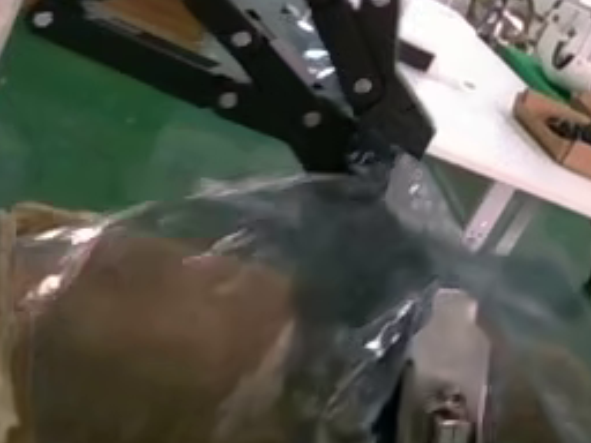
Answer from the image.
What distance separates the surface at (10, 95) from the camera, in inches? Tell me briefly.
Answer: The camera sees the surface at (10, 95) at a depth of 99.0in.
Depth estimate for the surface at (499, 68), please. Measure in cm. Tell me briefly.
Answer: The distance between the lens and the surface at (499, 68) is 215.3cm.
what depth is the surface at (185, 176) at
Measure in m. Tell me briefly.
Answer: The surface at (185, 176) is at a depth of 2.561m.
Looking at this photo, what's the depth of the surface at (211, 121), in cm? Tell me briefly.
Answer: From the lens, the surface at (211, 121) is about 300.6cm away.
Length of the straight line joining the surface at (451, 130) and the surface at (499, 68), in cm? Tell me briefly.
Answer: distance from the surface at (451, 130) to the surface at (499, 68) is roughly 76.3cm
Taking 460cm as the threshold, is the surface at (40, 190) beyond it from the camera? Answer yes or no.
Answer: no
